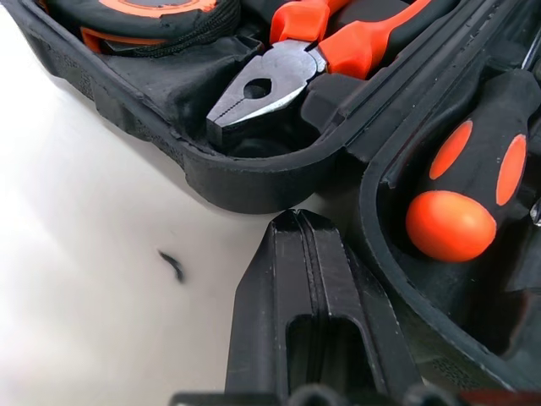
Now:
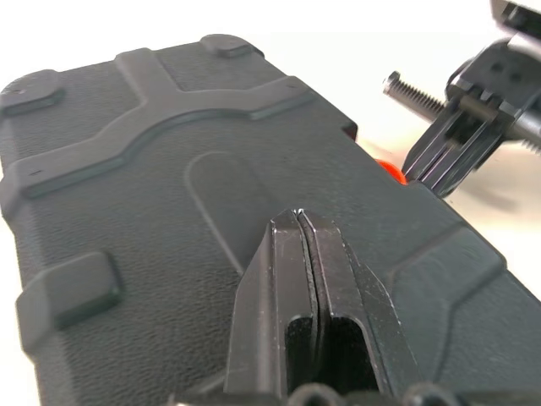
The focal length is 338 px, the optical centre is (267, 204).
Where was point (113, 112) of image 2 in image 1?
out of view
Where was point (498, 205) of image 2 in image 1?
out of view
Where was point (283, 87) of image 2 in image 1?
out of view
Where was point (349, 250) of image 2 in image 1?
on the gripper
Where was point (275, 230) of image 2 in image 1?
moved
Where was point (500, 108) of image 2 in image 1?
out of view
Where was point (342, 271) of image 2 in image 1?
on the gripper
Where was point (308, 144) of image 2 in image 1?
out of view
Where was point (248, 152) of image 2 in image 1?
out of view
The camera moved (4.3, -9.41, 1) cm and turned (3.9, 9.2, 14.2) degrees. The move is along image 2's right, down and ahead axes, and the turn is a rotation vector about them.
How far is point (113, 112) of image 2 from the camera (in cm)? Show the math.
In image 1: out of view, so can't triangulate
Estimated depth: about 15.3 cm
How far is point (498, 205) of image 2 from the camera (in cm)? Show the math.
In image 1: out of view, so can't triangulate
Estimated depth: about 19.5 cm
